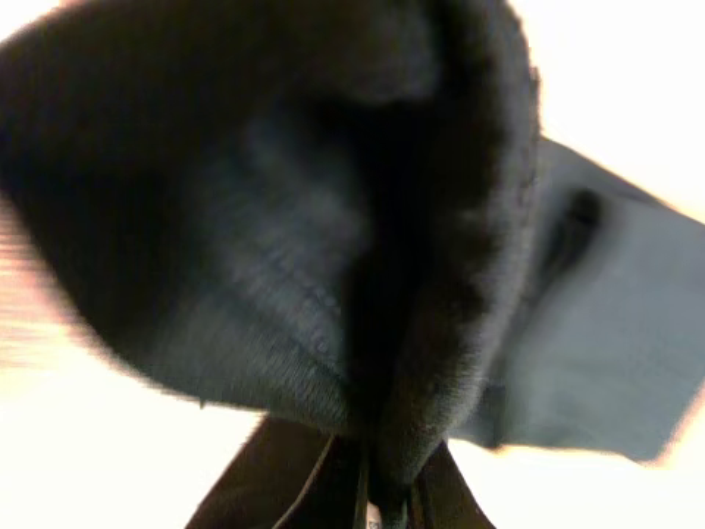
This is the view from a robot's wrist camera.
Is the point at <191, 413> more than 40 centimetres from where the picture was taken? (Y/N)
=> N
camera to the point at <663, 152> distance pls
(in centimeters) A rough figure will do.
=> 26 centimetres
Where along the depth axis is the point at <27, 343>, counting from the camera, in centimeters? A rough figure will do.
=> 22 centimetres
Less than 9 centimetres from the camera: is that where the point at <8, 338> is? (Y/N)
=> N
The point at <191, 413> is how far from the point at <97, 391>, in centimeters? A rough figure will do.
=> 4 centimetres
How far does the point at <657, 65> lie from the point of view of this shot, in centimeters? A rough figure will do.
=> 25 centimetres
